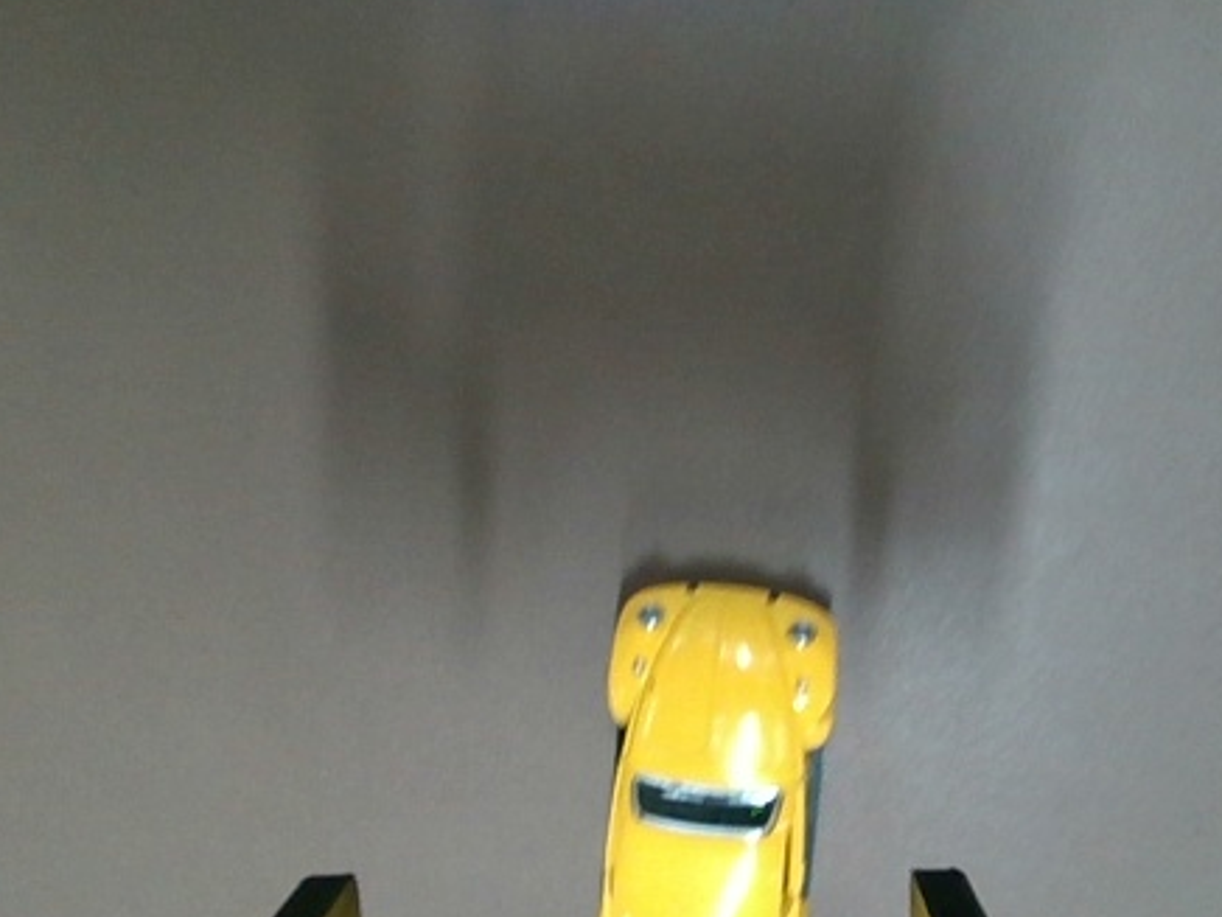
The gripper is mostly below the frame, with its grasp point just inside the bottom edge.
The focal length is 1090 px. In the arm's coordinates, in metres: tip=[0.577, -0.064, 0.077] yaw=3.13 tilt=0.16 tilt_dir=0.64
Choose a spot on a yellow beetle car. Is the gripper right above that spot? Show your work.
Yellow beetle car: pixel (713, 809)
Spot straight below the gripper: (676, 777)
Gap right in the picture ≈ 0.007 m
Gap up in the picture ≈ -0.006 m
Picture right, in the arm's axes = (cos(yaw), sin(yaw)) = (cos(3.13), sin(3.13)) = (-1.000, 0.012)
Picture up, in the arm's axes = (-sin(yaw), cos(yaw)) = (-0.012, -1.000)
Move = gap right * picture right + gap up * picture up = 0.007 * (-1.000, 0.012) + (-0.006) * (-0.012, -1.000) = (-0.007, 0.006) m
Goal = tip + move = (0.577, -0.064) + (-0.007, 0.006) = (0.570, -0.058) m
Length of the move = sqrt((-0.007)^2 + 0.006^2) = 0.009 m
Lined up (within 0.02 m)? 0.009 < 0.02, so yes
